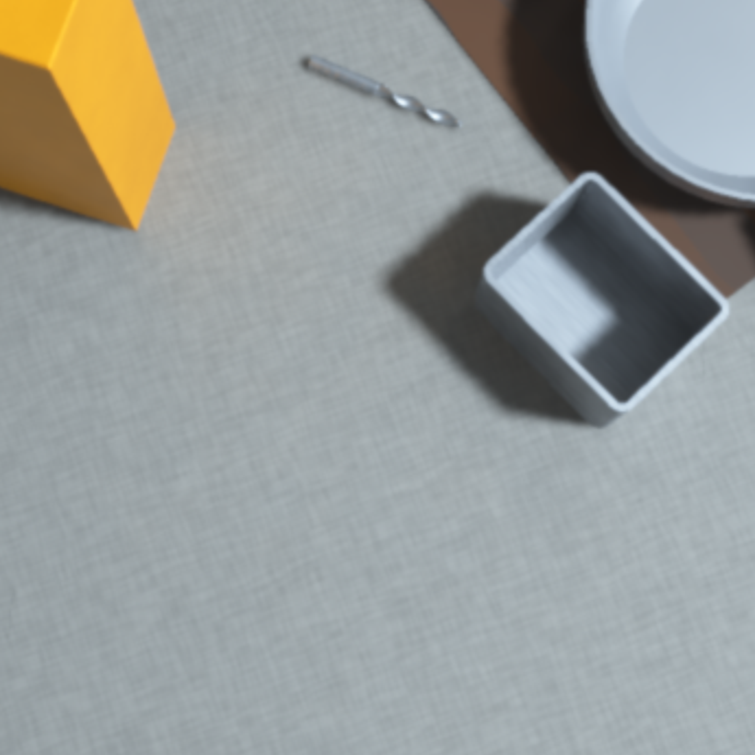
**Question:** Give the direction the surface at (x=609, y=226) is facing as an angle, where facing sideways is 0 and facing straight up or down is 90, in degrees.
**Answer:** 0 degrees

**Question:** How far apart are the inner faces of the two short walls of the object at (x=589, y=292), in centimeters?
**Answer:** 7cm

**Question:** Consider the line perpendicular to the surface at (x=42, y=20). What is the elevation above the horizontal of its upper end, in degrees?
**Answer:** 90 degrees

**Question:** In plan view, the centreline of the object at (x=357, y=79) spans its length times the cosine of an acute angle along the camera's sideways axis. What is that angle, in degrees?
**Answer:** 24 degrees

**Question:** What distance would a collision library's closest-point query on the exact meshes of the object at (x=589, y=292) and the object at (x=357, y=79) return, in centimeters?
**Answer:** 5cm

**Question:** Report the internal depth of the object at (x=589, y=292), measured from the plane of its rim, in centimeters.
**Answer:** 4cm

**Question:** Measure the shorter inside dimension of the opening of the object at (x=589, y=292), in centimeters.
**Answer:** 5cm

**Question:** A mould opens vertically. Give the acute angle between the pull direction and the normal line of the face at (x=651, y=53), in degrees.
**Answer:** 0 degrees

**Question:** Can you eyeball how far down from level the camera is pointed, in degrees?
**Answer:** 80 degrees

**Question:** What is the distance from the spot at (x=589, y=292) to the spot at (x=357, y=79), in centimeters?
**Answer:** 13cm

